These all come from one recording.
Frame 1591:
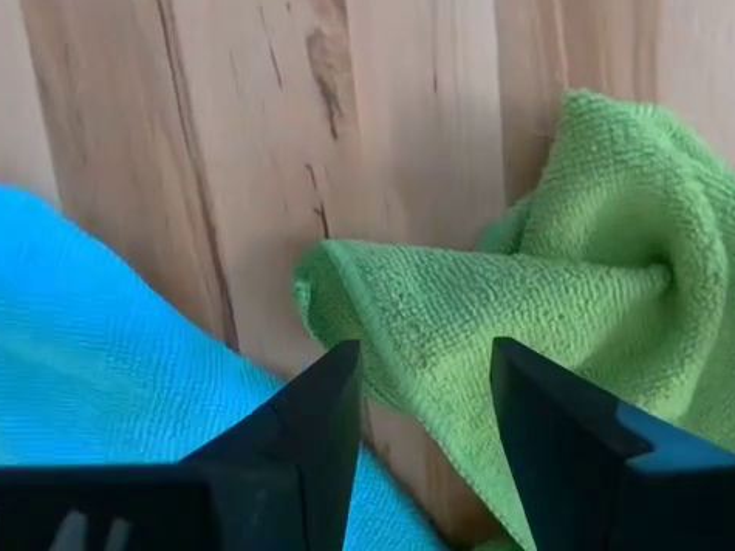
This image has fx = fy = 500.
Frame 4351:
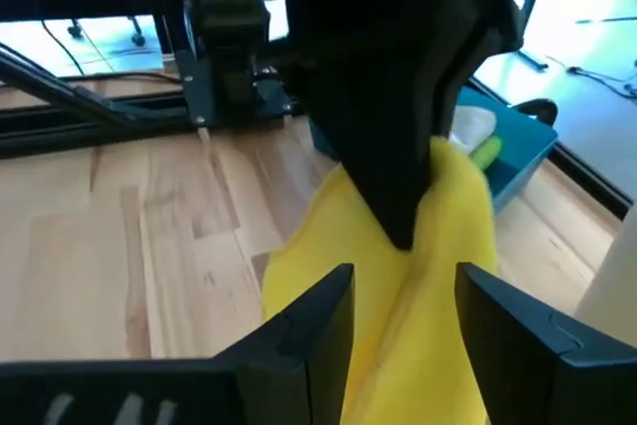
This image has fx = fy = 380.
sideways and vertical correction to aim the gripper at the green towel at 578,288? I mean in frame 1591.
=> 4.1 cm right and 0.6 cm up.
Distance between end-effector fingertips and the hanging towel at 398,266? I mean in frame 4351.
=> About 3.1 cm.
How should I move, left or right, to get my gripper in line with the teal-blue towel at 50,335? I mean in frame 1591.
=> Left.
